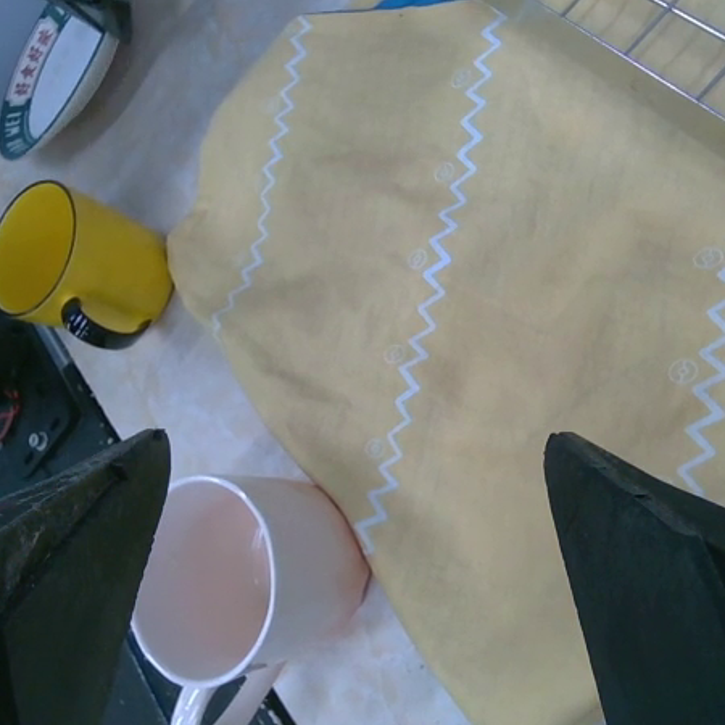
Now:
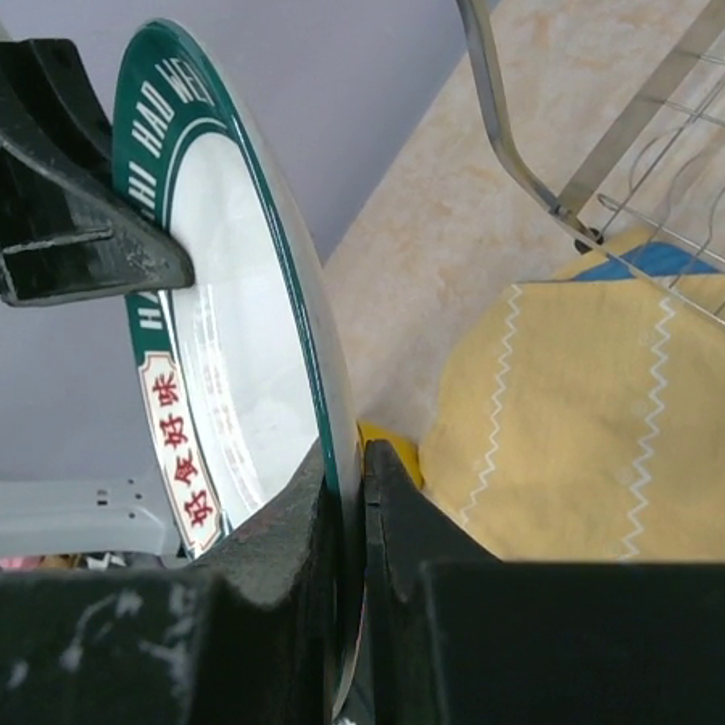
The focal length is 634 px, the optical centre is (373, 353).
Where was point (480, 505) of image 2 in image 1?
[238, 307]
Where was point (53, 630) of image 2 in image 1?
on the gripper
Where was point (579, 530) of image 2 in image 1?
[357, 333]
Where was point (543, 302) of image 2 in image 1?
[336, 39]
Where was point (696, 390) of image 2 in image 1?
[517, 145]
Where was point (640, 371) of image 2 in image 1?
[449, 124]
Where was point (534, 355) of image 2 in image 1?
[319, 111]
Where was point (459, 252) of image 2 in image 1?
out of view
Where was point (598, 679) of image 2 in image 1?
on the gripper
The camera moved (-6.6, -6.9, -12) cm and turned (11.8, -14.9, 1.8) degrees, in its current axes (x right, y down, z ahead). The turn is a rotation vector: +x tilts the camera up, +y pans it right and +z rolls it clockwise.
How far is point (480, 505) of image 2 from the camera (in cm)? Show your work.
Match in image 1: (238, 307)
Lens distortion: small
Corrected for the turn = (238, 307) rotated by (-11.8, 14.9, -1.8) degrees = (406, 440)
Parallax in x = 406 - 480 = -74 px
Pixels from centre = 406 - 373 = 33 px
Depth = (focal length × move right - pixels from centre × move ahead) / parallax = (634 × (-6.6) - 33 × (-12)) / (-74) = (-4184.4 - (-396)) / (-74) = -3788.4 / (-74) = 51.2 cm
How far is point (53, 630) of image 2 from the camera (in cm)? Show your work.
Match in image 1: it moves with the camera, so can't triangulate
Depth ≈ 3.2 cm
